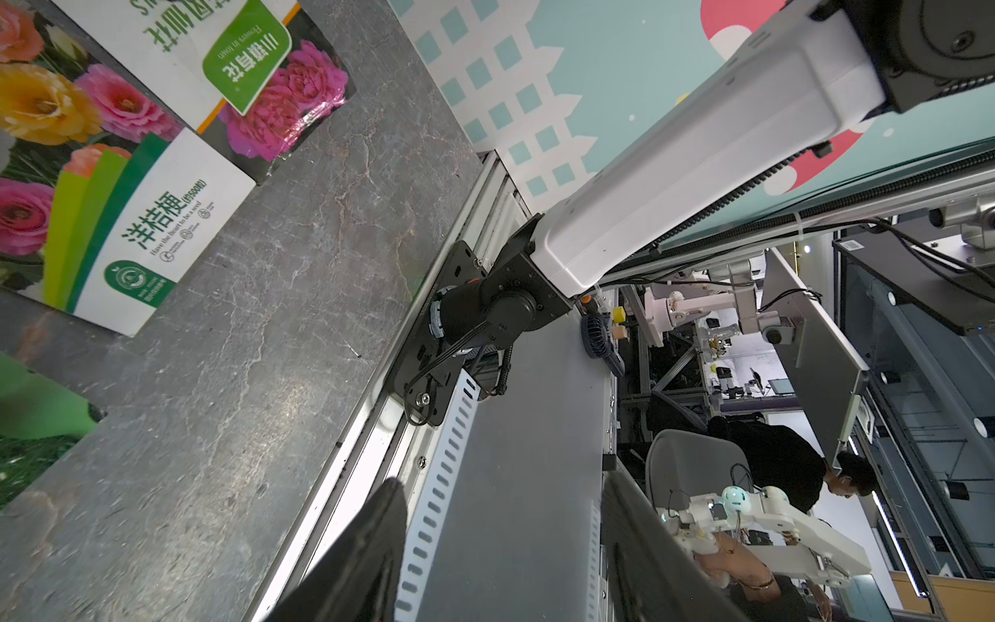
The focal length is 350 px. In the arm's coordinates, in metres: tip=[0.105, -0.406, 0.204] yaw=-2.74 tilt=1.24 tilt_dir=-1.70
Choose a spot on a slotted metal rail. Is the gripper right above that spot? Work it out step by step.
Slotted metal rail: at (433, 483)
Where the gripper would land: (216, 499)
Offset right in the picture ≈ 0.167 m
Offset up in the picture ≈ 0.013 m
Picture right, in the arm's axes = (cos(yaw), sin(yaw)) = (cos(-2.74), sin(-2.74)) = (-0.920, -0.391)
Picture up, in the arm's axes = (-sin(yaw), cos(yaw)) = (0.391, -0.920)
Move = offset right × picture right + offset up × picture up = 0.167 × (-0.920, -0.391) + 0.013 × (0.391, -0.920) = (-0.149, -0.077) m
Target = tip + move = (0.105, -0.406) + (-0.149, -0.077) = (-0.044, -0.483) m
Length of the move = √((-0.149)² + (-0.077)²) = 0.168 m
Lined up (within 0.02 m)? 0.168 ≥ 0.02, so no
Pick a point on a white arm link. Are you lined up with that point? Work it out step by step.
White arm link: at (700, 151)
Where the gripper would land: (216, 499)
Offset right in the picture ≈ 0.098 m
Offset up in the picture ≈ 0.171 m
Picture right, in the arm's axes = (cos(yaw), sin(yaw)) = (cos(-2.74), sin(-2.74)) = (-0.920, -0.391)
Picture up, in the arm's axes = (-sin(yaw), cos(yaw)) = (0.391, -0.920)
Move = offset right × picture right + offset up × picture up = 0.098 × (-0.920, -0.391) + 0.171 × (0.391, -0.920) = (-0.023, -0.196) m
Target = tip + move = (0.105, -0.406) + (-0.023, -0.196) = (0.082, -0.602) m
Length of the move = √((-0.023)² + (-0.196)²) = 0.197 m
Lined up (within 0.02 m)? 0.197 ≥ 0.02, so no
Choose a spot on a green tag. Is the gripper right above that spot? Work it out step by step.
Green tag: at (257, 71)
Where the gripper would land: (216, 499)
Offset right in the picture ≈ -0.066 m, ignoring height (the point only appears right of the landing spot because of the viewpoint)
Offset up in the picture ≈ 0.261 m
Picture right, in the arm's axes = (cos(yaw), sin(yaw)) = (cos(-2.74), sin(-2.74)) = (-0.920, -0.391)
Picture up, in the arm's axes = (-sin(yaw), cos(yaw)) = (0.391, -0.920)
Move = offset right × picture right + offset up × picture up = -0.066 × (-0.920, -0.391) + 0.261 × (0.391, -0.920) = (0.163, -0.214) m
Target = tip + move = (0.105, -0.406) + (0.163, -0.214) = (0.268, -0.620) m
Length of the move = √(0.163² + (-0.214)²) = 0.269 m
Lined up (within 0.02 m)? 0.269 ≥ 0.02, so no
